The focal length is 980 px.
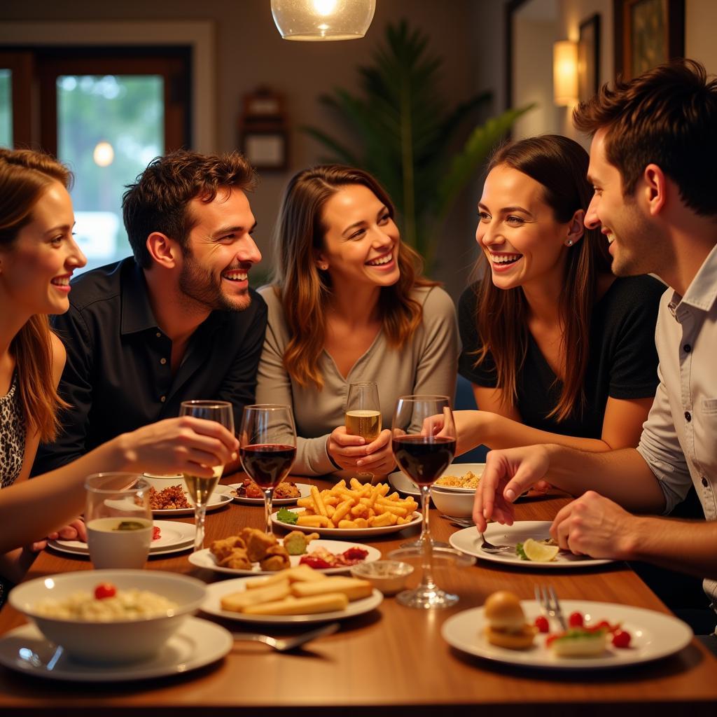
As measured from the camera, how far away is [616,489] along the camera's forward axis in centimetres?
192

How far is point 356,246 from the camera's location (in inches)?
111

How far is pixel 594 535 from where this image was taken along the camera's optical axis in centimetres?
150

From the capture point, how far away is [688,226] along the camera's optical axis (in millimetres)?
1853

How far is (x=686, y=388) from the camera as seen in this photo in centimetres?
184

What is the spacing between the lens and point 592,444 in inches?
90.4

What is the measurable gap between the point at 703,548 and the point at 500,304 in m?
1.23

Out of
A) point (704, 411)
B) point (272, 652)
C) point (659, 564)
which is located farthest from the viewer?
point (704, 411)

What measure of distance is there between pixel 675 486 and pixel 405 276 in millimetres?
1148

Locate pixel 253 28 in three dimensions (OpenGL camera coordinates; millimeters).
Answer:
(-788, 2487, -7379)

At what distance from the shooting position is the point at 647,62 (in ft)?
13.5

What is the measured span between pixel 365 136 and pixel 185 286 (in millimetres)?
4660

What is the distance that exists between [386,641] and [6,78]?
23.3 feet

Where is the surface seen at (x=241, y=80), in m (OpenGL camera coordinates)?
(-0.88, 2.11, -7.43)

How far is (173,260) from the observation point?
258 centimetres

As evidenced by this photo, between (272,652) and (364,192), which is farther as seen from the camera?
(364,192)

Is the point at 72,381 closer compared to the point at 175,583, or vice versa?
the point at 175,583

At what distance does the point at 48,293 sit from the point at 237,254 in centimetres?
75

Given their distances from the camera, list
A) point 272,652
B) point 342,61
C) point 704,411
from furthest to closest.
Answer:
1. point 342,61
2. point 704,411
3. point 272,652

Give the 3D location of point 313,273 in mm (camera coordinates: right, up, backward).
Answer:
(-133, 250, -2883)

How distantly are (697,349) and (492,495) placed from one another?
52 centimetres

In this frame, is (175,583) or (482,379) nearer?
(175,583)

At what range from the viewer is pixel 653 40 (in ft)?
13.1
